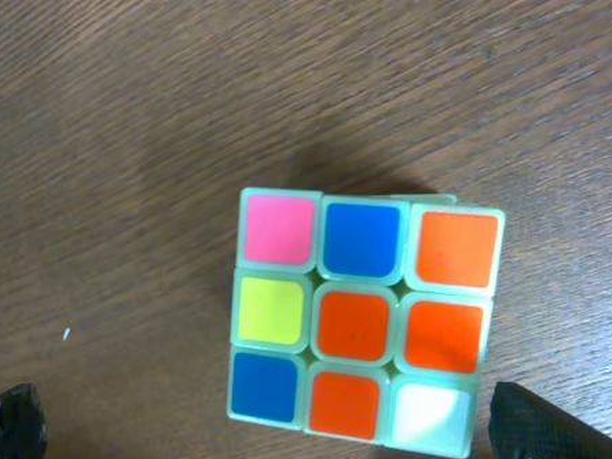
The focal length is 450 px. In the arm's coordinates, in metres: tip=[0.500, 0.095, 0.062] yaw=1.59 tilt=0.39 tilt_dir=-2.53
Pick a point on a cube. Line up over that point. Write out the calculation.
Cube: at (278, 227)
Where the gripper would land: (264, 389)
Gap right in the picture ≈ 0.003 m
Gap up in the picture ≈ 0.039 m
Picture right, in the arm's axes = (cos(yaw), sin(yaw)) = (cos(1.59), sin(1.59)) = (-0.019, 1.000)
Picture up, in the arm's axes = (-sin(yaw), cos(yaw)) = (-1.000, -0.019)
Move = gap right × picture right + gap up × picture up = 0.003 × (-0.019, 1.000) + 0.039 × (-1.000, -0.019) = (-0.039, 0.002) m
Goal = tip + move = (0.500, 0.095) + (-0.039, 0.002) = (0.461, 0.097) m
Distance to move = √((-0.039)² + 0.002²) = 0.039 m
Lined up before the move (within 0.02 m)? 0.039 ≥ 0.02, so no
